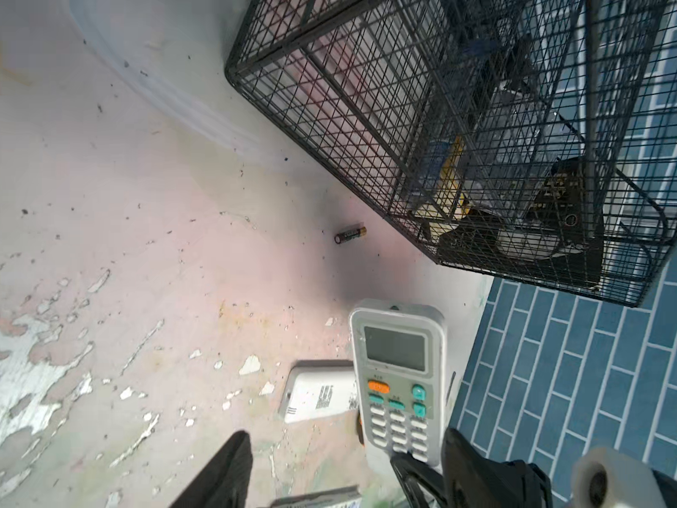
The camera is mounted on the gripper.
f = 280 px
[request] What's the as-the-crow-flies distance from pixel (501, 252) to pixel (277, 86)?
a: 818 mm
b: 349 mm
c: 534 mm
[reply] b
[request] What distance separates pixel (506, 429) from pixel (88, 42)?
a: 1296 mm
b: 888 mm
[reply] b
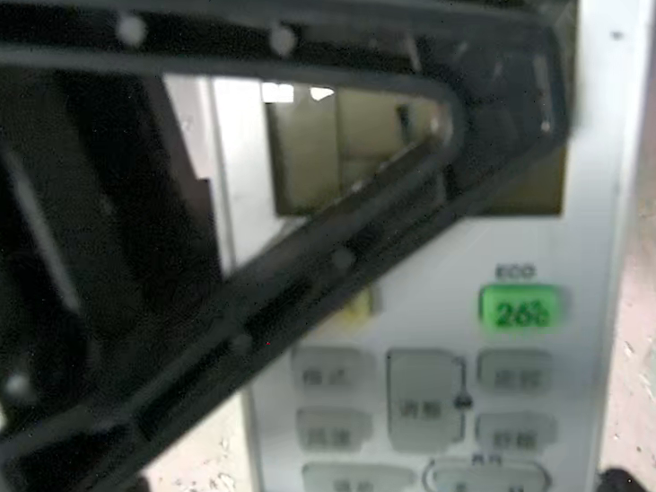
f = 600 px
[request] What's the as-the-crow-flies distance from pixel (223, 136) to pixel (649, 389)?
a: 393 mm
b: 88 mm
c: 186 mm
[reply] c
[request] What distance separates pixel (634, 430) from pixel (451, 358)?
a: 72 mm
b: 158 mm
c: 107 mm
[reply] b
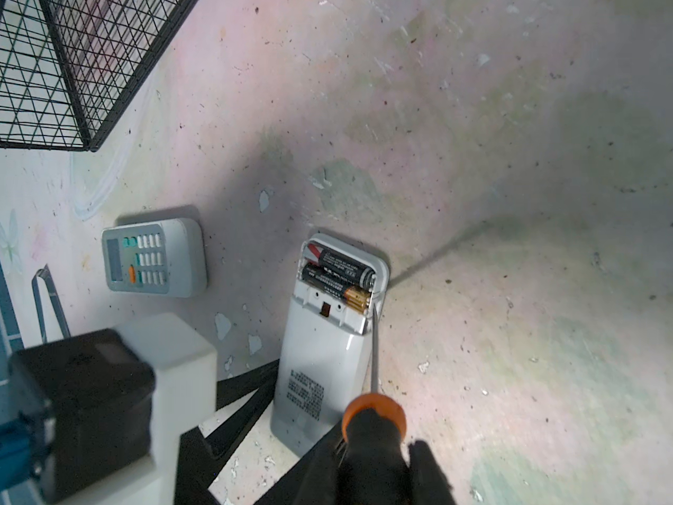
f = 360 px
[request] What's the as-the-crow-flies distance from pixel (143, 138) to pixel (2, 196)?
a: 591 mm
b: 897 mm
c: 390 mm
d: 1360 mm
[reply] c
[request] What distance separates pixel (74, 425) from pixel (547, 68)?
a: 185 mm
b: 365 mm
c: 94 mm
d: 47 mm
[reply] a
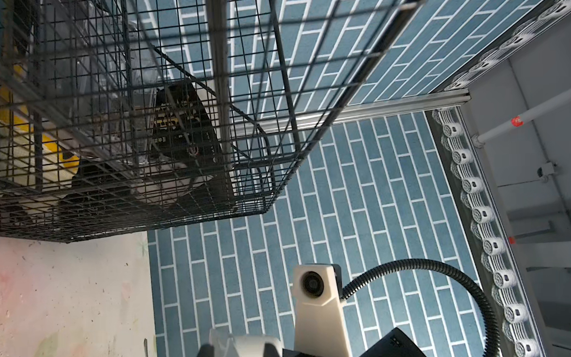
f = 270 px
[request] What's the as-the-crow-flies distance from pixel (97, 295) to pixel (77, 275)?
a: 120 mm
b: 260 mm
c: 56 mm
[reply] c
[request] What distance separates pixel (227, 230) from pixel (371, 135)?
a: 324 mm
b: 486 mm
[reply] b
